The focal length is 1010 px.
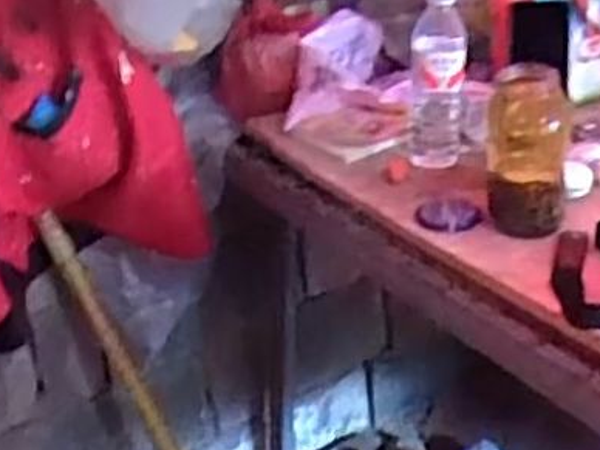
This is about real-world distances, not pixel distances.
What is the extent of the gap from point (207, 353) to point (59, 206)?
503mm

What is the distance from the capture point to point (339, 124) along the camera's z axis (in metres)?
1.400

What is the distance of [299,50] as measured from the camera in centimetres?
147.0

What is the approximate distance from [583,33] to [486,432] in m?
0.908

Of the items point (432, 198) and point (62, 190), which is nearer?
point (432, 198)

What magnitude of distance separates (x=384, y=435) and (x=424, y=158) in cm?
97.1

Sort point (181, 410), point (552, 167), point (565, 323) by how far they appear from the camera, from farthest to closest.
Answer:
1. point (181, 410)
2. point (552, 167)
3. point (565, 323)

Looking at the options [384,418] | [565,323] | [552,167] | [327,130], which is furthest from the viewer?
[384,418]

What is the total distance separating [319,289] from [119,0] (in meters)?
0.880

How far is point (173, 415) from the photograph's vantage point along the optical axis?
1.869 m

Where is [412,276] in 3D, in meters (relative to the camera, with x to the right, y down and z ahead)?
(0.129, 0.058, 1.159)

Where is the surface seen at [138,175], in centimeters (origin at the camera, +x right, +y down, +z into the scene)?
(-23.0, -7.1, 143.3)

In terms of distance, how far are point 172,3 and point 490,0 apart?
0.487 metres

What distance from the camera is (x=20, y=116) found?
1239 millimetres

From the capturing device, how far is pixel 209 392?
6.198 ft

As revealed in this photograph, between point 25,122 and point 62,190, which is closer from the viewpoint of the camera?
point 25,122

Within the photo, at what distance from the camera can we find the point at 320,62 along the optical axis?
141.2 centimetres

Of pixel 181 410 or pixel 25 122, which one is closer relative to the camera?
pixel 25 122

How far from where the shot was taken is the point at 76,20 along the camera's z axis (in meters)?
1.198

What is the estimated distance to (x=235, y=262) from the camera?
1733 mm

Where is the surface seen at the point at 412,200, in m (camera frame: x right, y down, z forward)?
(0.133, -0.030, 1.199)

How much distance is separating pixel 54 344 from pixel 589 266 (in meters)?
0.890

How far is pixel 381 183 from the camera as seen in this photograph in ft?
4.162
